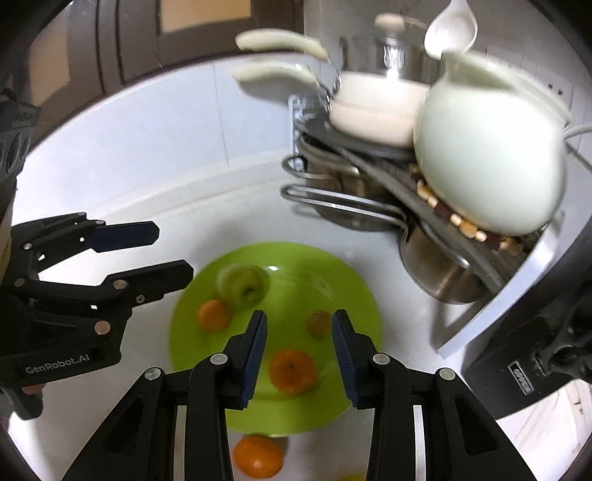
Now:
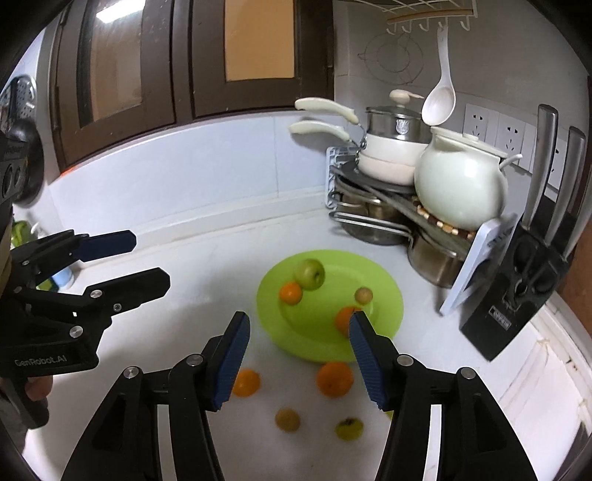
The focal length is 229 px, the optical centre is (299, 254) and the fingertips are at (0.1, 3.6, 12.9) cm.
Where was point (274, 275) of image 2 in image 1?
[198, 287]
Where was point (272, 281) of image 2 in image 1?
[195, 295]
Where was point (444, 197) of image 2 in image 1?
[468, 170]
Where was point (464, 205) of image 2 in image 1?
[502, 189]
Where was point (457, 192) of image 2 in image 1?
[491, 164]
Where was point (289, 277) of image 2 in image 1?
[209, 294]
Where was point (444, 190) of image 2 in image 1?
[468, 157]
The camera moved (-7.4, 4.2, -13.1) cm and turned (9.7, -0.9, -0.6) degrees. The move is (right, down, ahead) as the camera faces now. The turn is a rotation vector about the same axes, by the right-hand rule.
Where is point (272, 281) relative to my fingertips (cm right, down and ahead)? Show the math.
Same point in image 1: (195, 295)
Lens distortion: too large to triangulate
Depth by eye ≈ 36.5 cm
Right of the camera = (x - centre x) * depth / focal length = (272 - 299) * 36.5 / 229 = -4.3 cm
Down from the camera = (y - centre y) * depth / focal length = (281 - 254) * 36.5 / 229 = 4.3 cm
Offset = (right, down, depth) - fingertips = (-4.3, 4.3, 36.5) - (0.1, 3.6, 12.9) = (-4.4, 0.7, 23.6) cm
Is that point where the fingertips would close? no
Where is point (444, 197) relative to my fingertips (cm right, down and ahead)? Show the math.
Same point in image 1: (468, 170)
Lens distortion: too large to triangulate
Depth by eye ≈ 25.4 cm
Right of the camera ≈ 19.4 cm
Down from the camera ≈ -7.6 cm
Offset = (right, down, depth) - fingertips = (19.4, -7.6, 25.4) - (0.1, 3.6, 12.9) = (19.3, -11.2, 12.5) cm
Is that point where the fingertips would close? no
